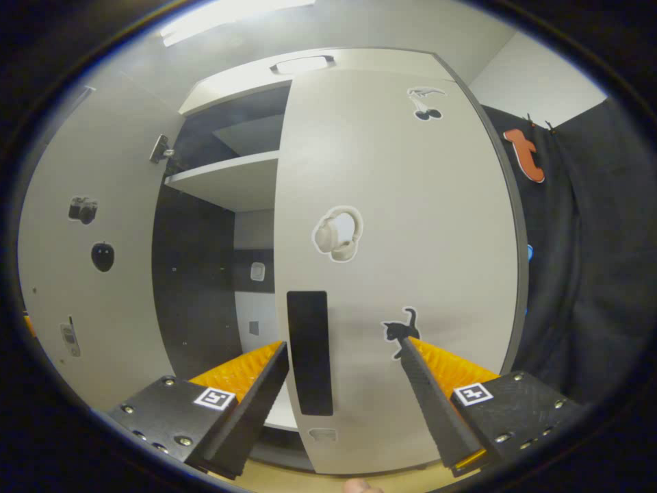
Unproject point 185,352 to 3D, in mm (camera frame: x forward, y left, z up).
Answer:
(297, 271, -219)

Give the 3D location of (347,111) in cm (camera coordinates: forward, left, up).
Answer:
(19.5, -1.8, 16.7)

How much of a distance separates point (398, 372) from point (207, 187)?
0.411 meters

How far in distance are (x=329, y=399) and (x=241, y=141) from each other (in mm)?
517

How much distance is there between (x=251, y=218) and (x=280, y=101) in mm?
313

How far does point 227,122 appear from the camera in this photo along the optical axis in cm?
31.5

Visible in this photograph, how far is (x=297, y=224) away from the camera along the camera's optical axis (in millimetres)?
182

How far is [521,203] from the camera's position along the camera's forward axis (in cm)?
16.1

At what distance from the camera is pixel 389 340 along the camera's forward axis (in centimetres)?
16.3

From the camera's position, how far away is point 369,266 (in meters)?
0.172

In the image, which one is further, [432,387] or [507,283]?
[507,283]

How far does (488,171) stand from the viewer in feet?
0.560

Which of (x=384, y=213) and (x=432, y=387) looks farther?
(x=384, y=213)

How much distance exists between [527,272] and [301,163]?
0.853 ft

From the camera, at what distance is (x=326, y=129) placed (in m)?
0.194

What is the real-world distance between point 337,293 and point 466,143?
0.221m

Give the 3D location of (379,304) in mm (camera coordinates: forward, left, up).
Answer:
(168, -41, -53)

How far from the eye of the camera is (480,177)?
171 mm

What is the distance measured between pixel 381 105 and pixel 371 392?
336 mm

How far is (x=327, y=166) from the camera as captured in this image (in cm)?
18.7
